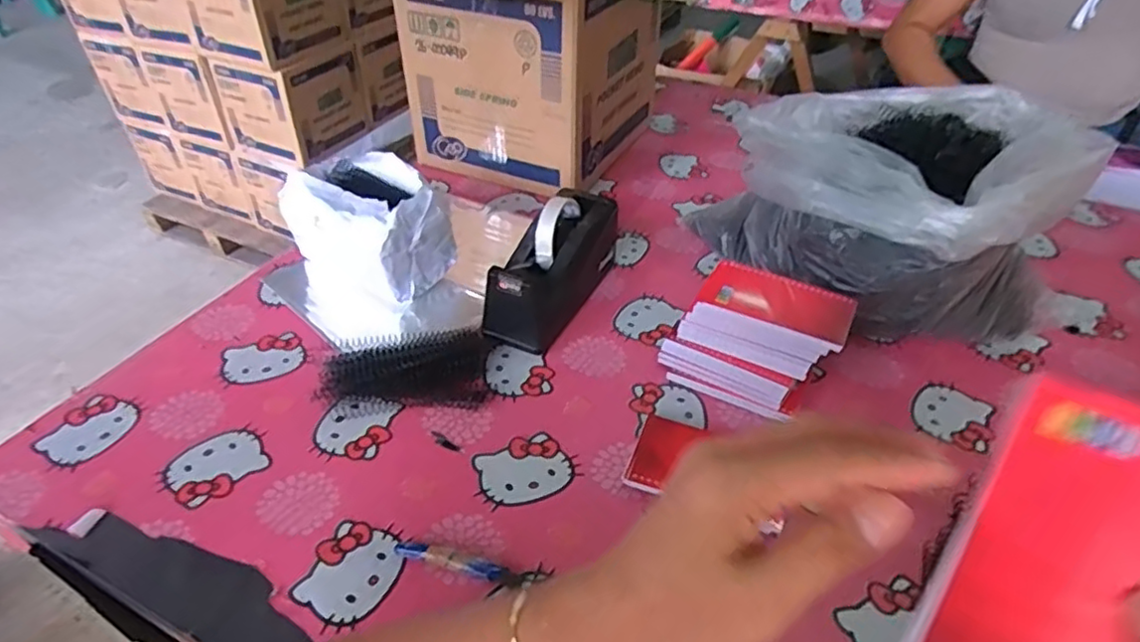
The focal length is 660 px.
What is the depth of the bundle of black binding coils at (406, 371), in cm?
66.6
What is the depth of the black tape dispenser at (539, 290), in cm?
73.5
